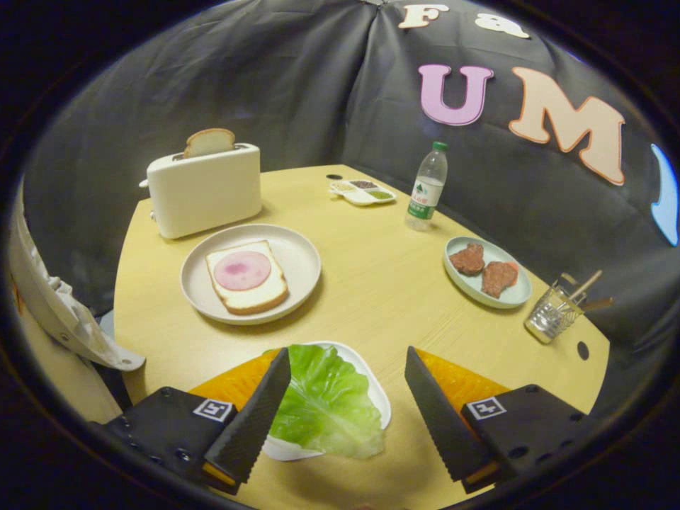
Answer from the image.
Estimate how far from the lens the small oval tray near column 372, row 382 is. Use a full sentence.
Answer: The small oval tray near column 372, row 382 lies at roughly 213 millimeters from the camera.
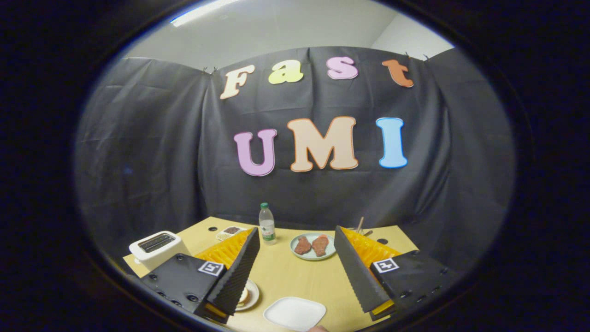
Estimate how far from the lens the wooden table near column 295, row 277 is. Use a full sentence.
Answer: The wooden table near column 295, row 277 lies at roughly 380 millimeters from the camera.
